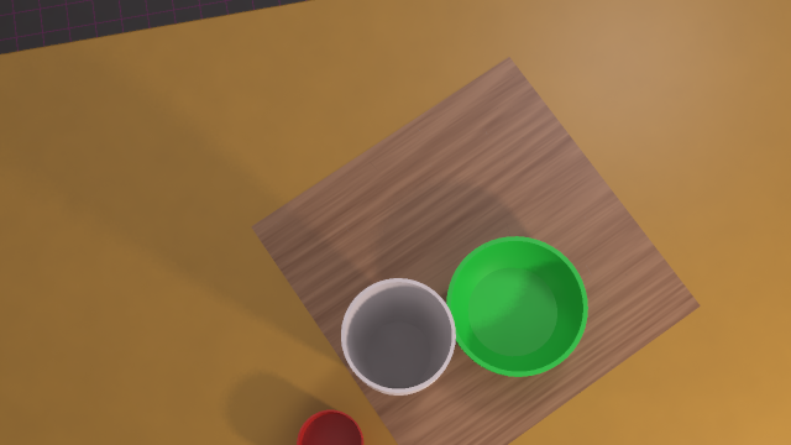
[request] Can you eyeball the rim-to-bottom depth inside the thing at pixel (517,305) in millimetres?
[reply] Approx. 37 millimetres
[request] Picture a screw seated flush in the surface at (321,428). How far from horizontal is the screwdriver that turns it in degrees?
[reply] Approx. 90 deg
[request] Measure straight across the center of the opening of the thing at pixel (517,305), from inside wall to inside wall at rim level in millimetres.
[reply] Approx. 115 millimetres
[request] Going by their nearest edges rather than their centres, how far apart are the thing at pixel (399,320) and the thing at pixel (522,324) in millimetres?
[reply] Approx. 10 millimetres
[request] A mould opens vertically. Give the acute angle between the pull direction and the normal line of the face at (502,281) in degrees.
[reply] Approx. 0 deg
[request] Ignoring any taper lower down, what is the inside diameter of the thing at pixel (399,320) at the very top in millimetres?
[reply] Approx. 83 millimetres
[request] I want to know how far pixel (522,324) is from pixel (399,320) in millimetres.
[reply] Approx. 111 millimetres
